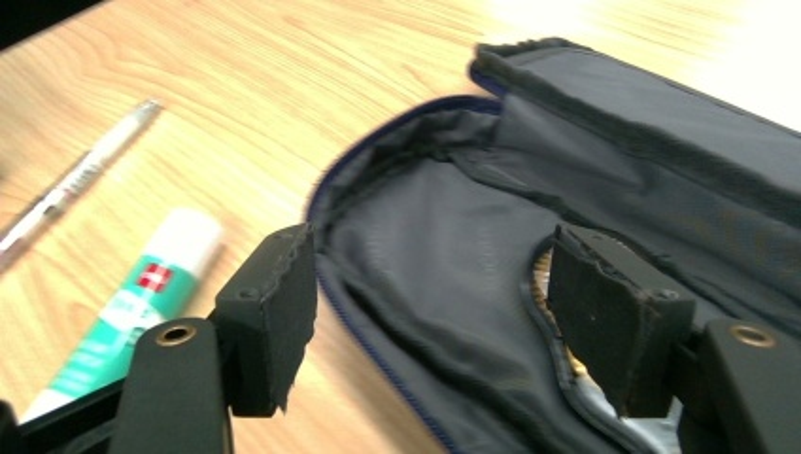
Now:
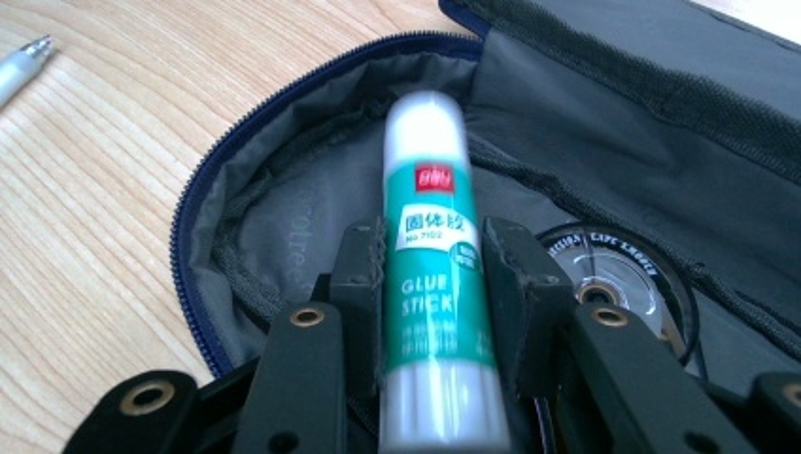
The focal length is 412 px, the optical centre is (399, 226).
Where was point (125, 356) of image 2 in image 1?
hidden
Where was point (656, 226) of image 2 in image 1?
[634, 230]
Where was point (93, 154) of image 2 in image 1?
[197, 184]
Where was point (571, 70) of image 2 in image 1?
[567, 121]
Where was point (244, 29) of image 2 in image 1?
[309, 90]
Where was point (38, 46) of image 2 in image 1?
[150, 104]
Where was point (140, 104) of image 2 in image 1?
[231, 147]
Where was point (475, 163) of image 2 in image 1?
[499, 188]
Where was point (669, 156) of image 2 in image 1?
[638, 179]
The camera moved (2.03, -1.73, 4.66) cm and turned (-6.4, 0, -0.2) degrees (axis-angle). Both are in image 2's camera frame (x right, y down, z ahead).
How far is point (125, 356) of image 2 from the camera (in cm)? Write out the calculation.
In image 1: hidden, so can't triangulate
Depth by eye ≈ 13.3 cm
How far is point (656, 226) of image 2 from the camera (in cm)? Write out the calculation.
In image 1: (634, 230)
Lens distortion: small
Without the rotation = (634, 230) rotated by (6.4, 0, 0.2) degrees = (635, 185)
Disparity in y = 185 - 226 = -41 px
Pixels from centre = 185 - 226 = -41 px
Depth = (focal length * move down - pixels from centre * move ahead) / disparity = (412 * (-1.73) - (-41) * 4.66) / (-41) = (-712.76 - (-191.06)) / (-41) = -521.7 / (-41) = 12.7 cm
